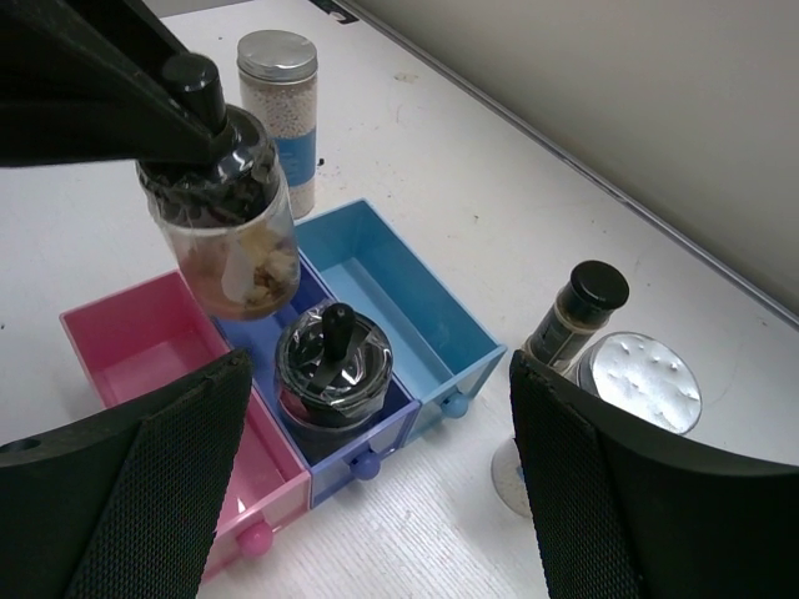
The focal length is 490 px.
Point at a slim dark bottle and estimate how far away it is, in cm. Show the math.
Position in the image: (597, 290)
Edge pixels: (555, 300), (599, 329)
Span in the image = √((599 - 555)² + (329 - 300)²) = 53 px
Real span ≈ 3.6 cm
Distance from the camera = focal length × real span / span in the image = 490 × 3.6 / 53 = 33.3 cm
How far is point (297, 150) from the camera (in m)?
0.404
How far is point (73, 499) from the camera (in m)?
0.067
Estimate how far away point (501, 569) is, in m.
0.313
